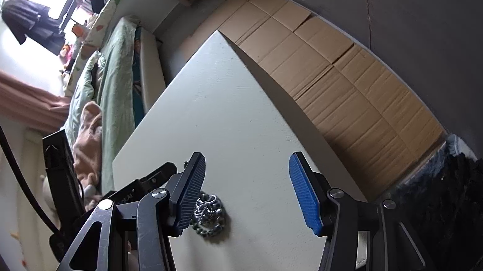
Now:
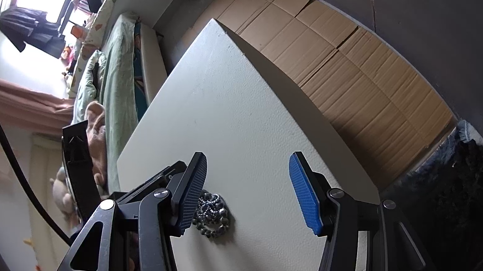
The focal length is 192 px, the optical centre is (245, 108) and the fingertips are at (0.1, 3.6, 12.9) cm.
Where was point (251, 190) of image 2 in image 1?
[248, 191]
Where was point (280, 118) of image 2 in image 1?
[278, 125]
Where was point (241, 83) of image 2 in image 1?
[243, 92]
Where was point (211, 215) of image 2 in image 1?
[208, 214]
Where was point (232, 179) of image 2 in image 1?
[230, 180]
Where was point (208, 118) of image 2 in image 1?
[209, 123]
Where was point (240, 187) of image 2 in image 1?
[237, 188]
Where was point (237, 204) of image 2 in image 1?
[234, 204]
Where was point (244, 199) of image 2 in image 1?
[241, 199]
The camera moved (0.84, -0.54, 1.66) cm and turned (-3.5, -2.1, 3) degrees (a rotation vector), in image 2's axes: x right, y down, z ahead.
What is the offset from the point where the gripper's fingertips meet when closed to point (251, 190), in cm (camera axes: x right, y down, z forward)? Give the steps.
In image 1: (248, 191)
Lens distortion: small
Corrected for the turn = (248, 191) rotated by (3.5, 2.1, -3) degrees = (259, 177)
Shift in y = 177 - 190 = -13 px
Pixels from centre = 177 - 108 = 69 px
Depth = (focal length × move down - pixels from centre × move ahead) / shift = (192 × (-0.54) - 69 × 1.66) / (-13) = (-103.68 - 114.54) / (-13) = -218.22 / (-13) = 16.8 cm
Right of the camera ≈ 0.5 cm
Down from the camera ≈ 7.7 cm
From the fingertips = (right, down, depth) - fingertips = (0.5, 7.7, 16.8) - (0.1, 3.6, 12.9) = (0.4, 4.1, 3.9) cm
Between the fingers? no
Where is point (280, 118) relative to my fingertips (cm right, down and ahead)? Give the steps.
In image 1: (278, 125)
Lens distortion: small
Corrected for the turn = (278, 125) rotated by (3.5, 2.1, -3) degrees = (286, 111)
Shift in y = 111 - 118 = -7 px, too small to triangulate
Depth ≈ 16.5 cm
Right of the camera = (x - centre x) × depth / focal length = (280 - 245) × 16.5 / 192 = 3.0 cm
Down from the camera = (y - centre y) × depth / focal length = (118 - 108) × 16.5 / 192 = 0.9 cm
From the fingertips = (right, down, depth) - fingertips = (3.0, 0.9, 16.5) - (0.1, 3.6, 12.9) = (2.9, -2.7, 3.6) cm
Between the fingers? no
